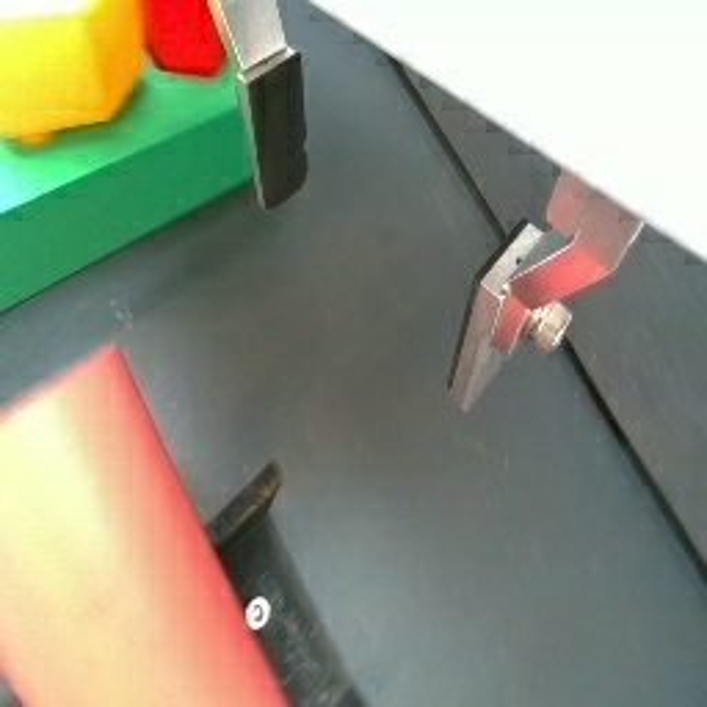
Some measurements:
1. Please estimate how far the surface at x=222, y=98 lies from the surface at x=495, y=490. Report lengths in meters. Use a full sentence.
The straight-line distance between the surface at x=222, y=98 and the surface at x=495, y=490 is 0.22 m.
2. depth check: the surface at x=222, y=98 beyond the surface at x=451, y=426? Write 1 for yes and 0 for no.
0
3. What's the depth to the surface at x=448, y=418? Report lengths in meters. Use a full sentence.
The depth of the surface at x=448, y=418 is 0.25 m.
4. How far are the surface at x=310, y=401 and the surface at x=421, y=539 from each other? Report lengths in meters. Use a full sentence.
The Euclidean distance from the surface at x=310, y=401 to the surface at x=421, y=539 measures 0.08 m.
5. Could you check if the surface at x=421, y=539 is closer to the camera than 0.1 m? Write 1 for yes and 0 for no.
0
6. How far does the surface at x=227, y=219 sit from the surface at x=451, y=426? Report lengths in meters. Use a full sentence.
The 3D distance between the surface at x=451, y=426 and the surface at x=227, y=219 comes to 0.16 m.
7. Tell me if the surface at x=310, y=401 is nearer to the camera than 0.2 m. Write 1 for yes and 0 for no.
0
